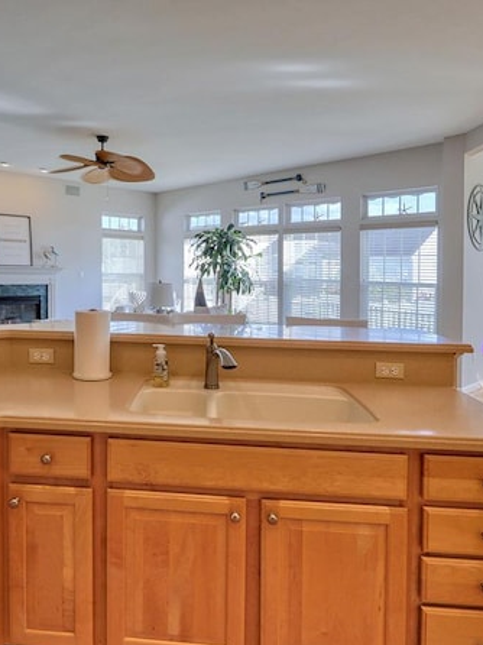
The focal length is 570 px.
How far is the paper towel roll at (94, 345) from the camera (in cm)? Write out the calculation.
Edges: (91, 309), (91, 381)
Real size ≈ 28.7 cm
Size in the image = 381 - 309 = 72 px
Distance from the camera = focal length · real size / size in the image = 570 · 28.7 / 72 = 227.2 cm
